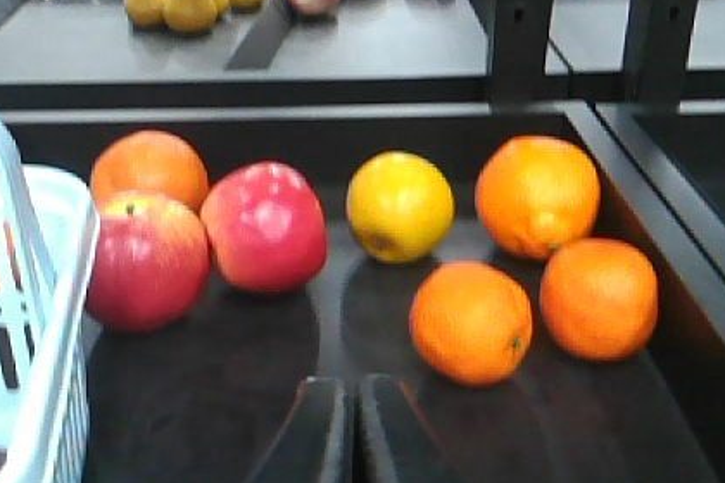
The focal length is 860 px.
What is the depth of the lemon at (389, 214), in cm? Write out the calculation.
True span ≈ 8.2 cm
Edge pixels: (360, 244), (437, 167)
Span in the image = sqrt((437 - 360)^2 + (244 - 167)^2) = 109 px
Distance = focal length * true span / span in the image = 860 * 8.2 / 109 = 64.7 cm
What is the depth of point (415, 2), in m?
1.37
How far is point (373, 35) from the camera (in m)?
1.22
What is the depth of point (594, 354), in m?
0.53
